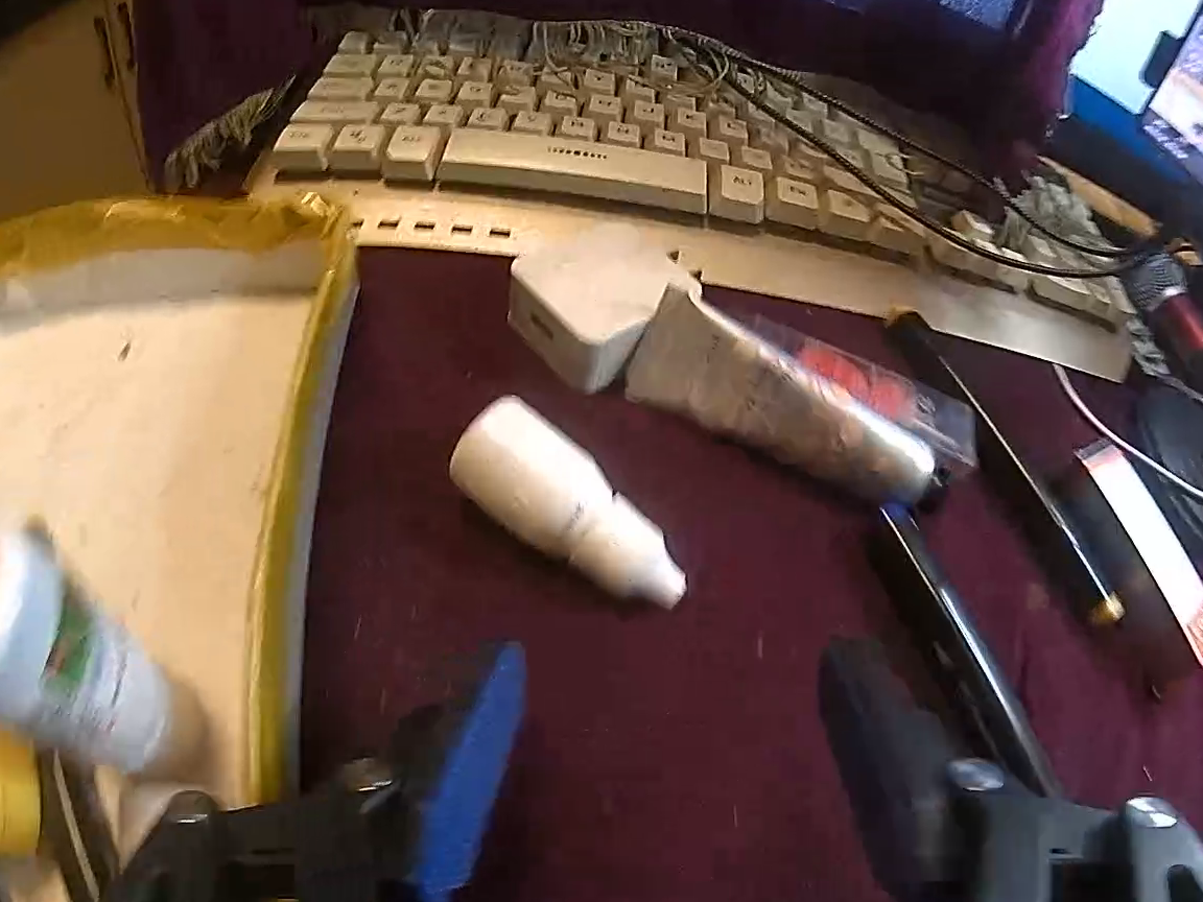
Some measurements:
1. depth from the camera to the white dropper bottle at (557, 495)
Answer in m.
It's about 0.147 metres away.
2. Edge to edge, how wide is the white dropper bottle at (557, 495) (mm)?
I'd estimate 24 millimetres.
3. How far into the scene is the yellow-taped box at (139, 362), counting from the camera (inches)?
Roughly 6.2 inches from the viewpoint.
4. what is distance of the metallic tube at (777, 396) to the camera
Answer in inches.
Estimated at 7.2 inches.
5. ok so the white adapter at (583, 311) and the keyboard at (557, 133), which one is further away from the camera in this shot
The keyboard.
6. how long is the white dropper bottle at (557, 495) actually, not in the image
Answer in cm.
6.7 centimetres or so.
